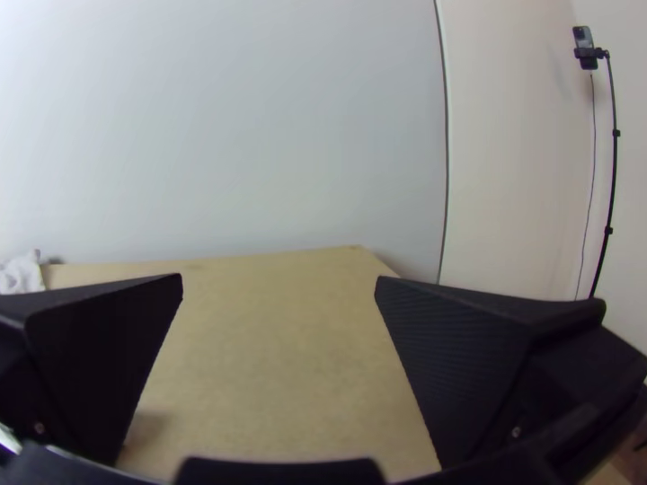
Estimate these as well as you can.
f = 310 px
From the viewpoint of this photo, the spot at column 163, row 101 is 45.7 cm away.
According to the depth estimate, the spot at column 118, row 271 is 44.8 cm from the camera.
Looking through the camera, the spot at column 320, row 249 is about 58.5 cm away.
